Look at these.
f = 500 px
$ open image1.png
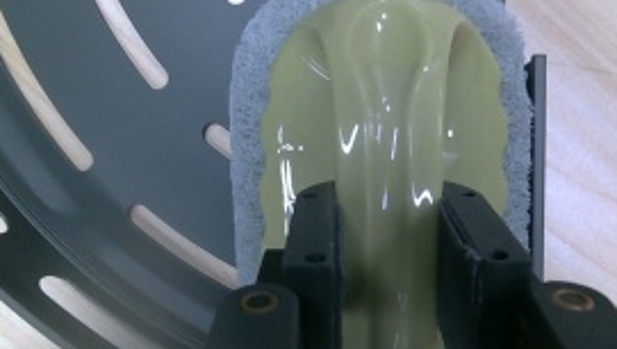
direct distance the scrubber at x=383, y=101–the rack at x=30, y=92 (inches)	5.7
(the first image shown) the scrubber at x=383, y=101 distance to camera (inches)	3.7
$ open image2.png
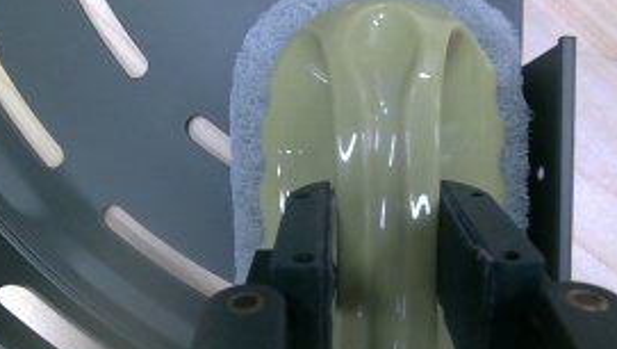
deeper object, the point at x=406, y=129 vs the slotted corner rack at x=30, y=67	slotted corner rack at x=30, y=67
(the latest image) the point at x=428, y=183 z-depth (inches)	3.6
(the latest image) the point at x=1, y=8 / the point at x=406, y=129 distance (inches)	5.7
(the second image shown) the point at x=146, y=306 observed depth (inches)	6.4
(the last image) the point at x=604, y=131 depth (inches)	5.8
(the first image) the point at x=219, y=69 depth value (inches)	6.9
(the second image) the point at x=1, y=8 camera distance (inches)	6.5
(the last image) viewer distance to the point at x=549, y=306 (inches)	2.6
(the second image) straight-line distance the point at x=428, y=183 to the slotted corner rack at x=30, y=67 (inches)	5.4
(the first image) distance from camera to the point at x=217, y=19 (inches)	6.9
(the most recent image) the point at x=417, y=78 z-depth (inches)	3.7
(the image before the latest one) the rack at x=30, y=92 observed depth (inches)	7.3
